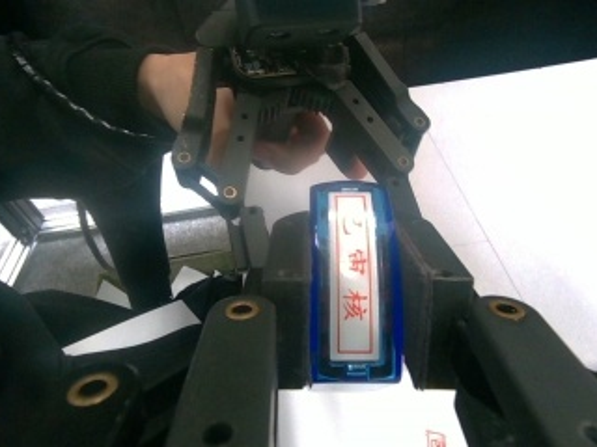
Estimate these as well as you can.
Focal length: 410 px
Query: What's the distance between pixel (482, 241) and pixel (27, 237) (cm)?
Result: 158.9
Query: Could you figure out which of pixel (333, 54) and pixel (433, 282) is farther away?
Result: pixel (333, 54)
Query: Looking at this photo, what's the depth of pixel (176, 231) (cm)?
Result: 137.7
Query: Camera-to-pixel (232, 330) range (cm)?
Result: 6.2
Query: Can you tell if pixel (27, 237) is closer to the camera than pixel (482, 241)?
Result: no
